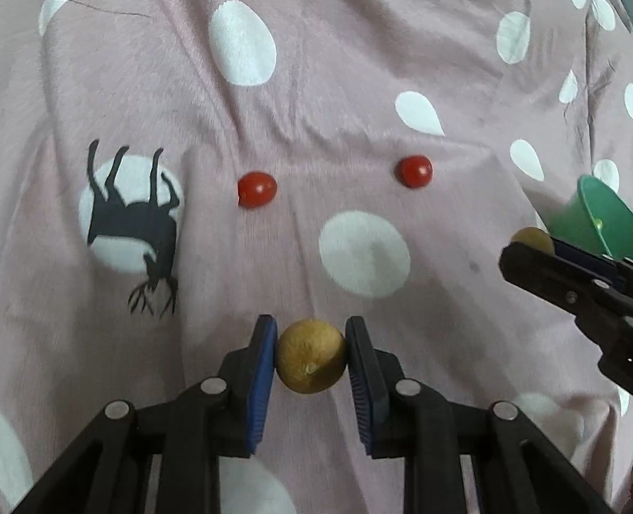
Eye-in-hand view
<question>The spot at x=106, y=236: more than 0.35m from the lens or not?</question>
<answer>No</answer>
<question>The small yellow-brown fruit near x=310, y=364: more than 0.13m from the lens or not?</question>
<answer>No</answer>
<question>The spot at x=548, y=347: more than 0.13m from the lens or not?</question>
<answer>Yes</answer>
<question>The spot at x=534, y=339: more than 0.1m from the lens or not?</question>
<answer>Yes</answer>
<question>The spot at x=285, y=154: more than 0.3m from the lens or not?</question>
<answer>No</answer>
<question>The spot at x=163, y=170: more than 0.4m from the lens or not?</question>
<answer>No</answer>
